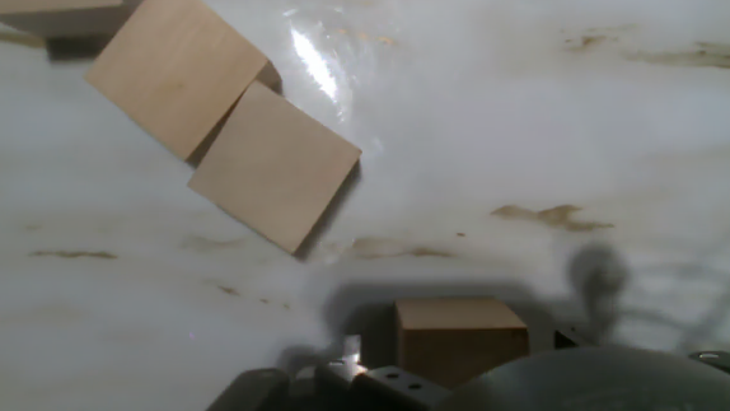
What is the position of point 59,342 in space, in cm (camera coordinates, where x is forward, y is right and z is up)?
(26.4, -14.1, -6.3)

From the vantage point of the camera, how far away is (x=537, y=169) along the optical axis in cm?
26.9

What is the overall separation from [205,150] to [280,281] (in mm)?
74

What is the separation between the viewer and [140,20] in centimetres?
21.1

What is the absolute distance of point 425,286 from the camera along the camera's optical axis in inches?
10.63

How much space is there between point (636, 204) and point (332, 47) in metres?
0.159

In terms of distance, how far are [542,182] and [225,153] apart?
146mm

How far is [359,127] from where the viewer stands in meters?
0.265

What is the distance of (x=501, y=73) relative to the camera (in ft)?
0.873

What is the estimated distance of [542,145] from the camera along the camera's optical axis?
269 millimetres

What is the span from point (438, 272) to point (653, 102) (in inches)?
5.00

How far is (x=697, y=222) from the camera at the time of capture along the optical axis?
0.273m

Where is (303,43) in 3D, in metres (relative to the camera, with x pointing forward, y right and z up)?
(0.262, -0.028, 0.073)

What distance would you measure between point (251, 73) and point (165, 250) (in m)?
0.099

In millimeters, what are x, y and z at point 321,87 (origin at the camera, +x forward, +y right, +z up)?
(264, -20, 54)

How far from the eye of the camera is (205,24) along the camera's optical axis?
21.2 cm

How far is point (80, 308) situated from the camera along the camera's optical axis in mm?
264

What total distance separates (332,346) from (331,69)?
0.422 ft
